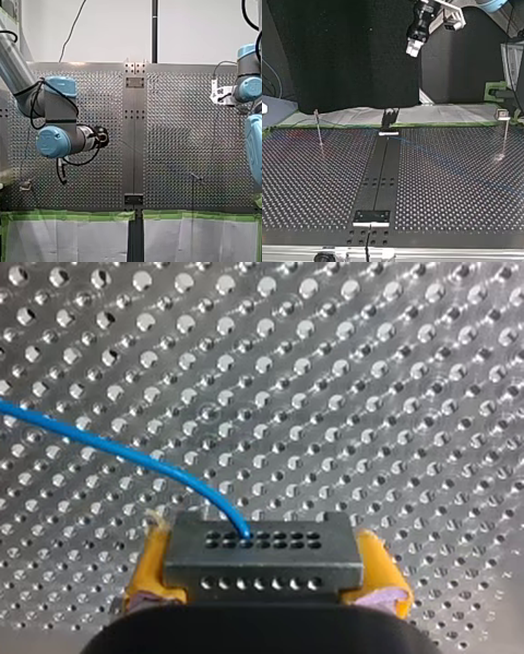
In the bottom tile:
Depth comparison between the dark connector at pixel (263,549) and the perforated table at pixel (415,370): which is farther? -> the perforated table
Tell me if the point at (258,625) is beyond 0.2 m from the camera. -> no
